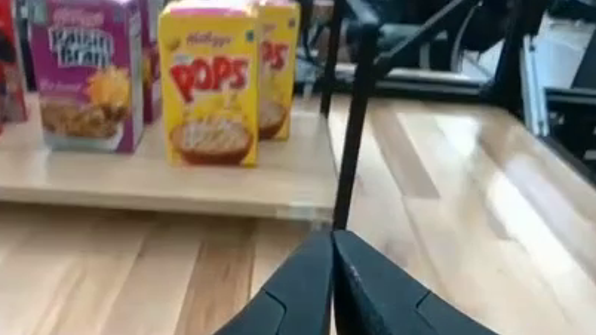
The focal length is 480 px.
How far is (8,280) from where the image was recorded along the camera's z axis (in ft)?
1.040

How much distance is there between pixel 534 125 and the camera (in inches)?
26.69

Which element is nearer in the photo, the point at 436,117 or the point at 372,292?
the point at 372,292

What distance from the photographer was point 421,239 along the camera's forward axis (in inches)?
16.14

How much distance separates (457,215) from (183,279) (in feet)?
0.851

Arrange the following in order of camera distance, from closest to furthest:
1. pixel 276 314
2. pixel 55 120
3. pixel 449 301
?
pixel 276 314, pixel 449 301, pixel 55 120

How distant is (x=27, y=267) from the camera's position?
33.1 centimetres

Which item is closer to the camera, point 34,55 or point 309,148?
point 34,55

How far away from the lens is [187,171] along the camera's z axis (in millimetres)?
389

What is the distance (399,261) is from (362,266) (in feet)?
1.005

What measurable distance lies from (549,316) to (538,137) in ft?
1.254

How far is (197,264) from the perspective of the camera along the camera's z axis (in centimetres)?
35.1

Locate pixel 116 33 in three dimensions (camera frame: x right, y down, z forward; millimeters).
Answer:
(-138, -102, 361)

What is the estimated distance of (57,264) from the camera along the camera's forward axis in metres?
0.337

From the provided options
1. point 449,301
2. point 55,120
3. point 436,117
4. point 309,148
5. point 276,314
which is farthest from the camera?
point 436,117

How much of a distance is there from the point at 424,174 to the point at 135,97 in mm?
308

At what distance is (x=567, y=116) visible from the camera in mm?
754

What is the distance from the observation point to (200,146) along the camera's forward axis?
388 millimetres

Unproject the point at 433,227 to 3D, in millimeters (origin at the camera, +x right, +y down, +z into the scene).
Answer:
(120, 54, 429)

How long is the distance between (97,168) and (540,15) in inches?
25.17

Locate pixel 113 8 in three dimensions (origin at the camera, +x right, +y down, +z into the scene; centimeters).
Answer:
(-13.7, -11.8, 35.3)

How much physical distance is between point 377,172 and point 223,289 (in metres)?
0.245

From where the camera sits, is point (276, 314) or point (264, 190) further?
point (264, 190)
